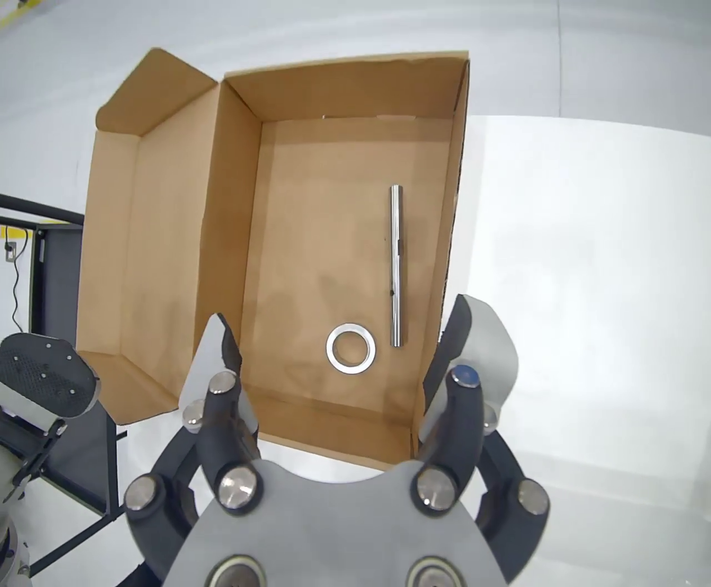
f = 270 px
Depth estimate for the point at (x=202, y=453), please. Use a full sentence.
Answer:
The point at (x=202, y=453) sits 0.067 m from the camera.
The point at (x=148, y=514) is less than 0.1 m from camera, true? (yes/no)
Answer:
Yes.
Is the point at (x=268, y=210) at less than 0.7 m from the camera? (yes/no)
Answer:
Yes.
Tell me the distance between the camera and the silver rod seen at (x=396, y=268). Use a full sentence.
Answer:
Relative to the camera, the silver rod seen at (x=396, y=268) sits at a depth of 0.258 m.
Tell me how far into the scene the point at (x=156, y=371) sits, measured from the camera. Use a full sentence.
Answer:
The photo places the point at (x=156, y=371) at a depth of 0.299 m.
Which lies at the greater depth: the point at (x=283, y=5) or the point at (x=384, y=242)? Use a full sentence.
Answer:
Comparing the point at (x=384, y=242) and the point at (x=283, y=5), the more distant object is the point at (x=283, y=5).
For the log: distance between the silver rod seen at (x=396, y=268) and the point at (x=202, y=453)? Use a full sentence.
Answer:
A straight line from the silver rod seen at (x=396, y=268) to the point at (x=202, y=453) would be 0.218 m long.
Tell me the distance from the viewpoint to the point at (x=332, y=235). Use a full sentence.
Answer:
In this image, the depth of the point at (x=332, y=235) is roughly 0.300 m.
